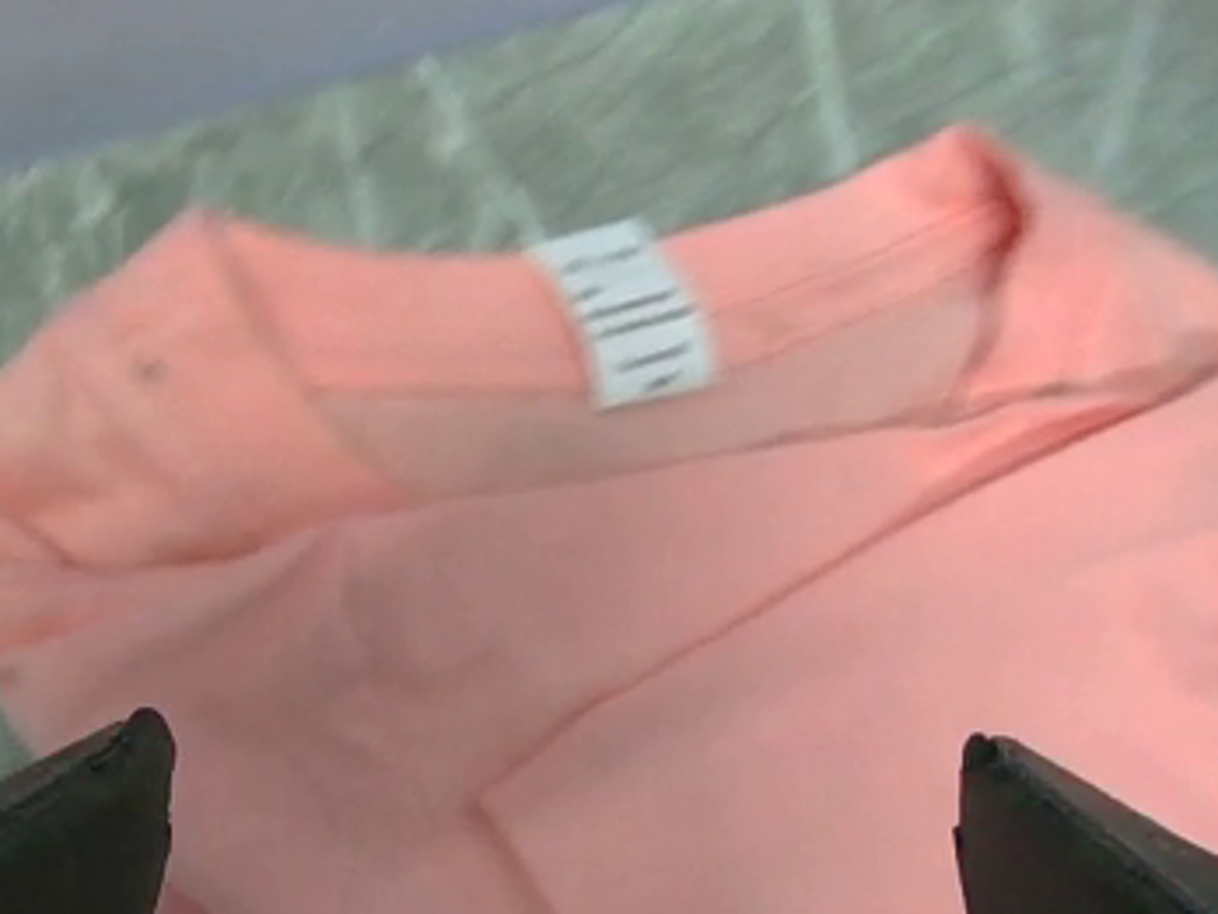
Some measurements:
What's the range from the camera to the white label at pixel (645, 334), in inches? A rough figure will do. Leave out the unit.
10
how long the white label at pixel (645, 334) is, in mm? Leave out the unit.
33
